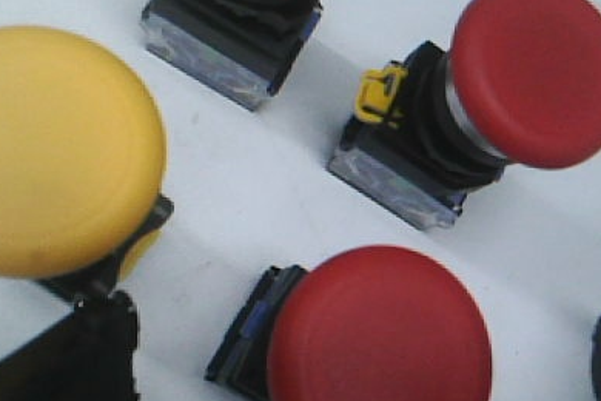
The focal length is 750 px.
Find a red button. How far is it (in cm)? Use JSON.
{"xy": [379, 353], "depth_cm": 12.1}
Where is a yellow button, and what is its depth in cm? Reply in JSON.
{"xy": [26, 145], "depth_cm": 11.2}
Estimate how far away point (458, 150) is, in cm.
16.4
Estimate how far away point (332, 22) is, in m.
0.217
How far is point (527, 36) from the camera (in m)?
0.145
